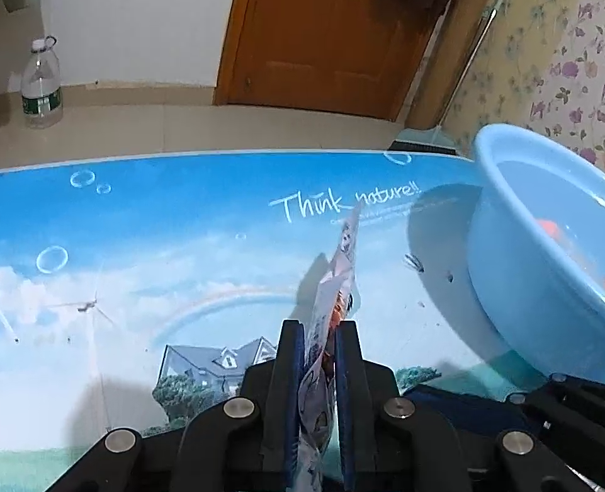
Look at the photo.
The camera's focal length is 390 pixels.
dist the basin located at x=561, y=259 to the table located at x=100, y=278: 239 mm
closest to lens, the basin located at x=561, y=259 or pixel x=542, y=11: The basin located at x=561, y=259
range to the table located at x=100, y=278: 198 mm
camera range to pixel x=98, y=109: 1281 mm
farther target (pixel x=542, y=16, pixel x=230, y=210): Pixel x=542, y=16
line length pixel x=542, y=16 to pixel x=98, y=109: 1726 mm
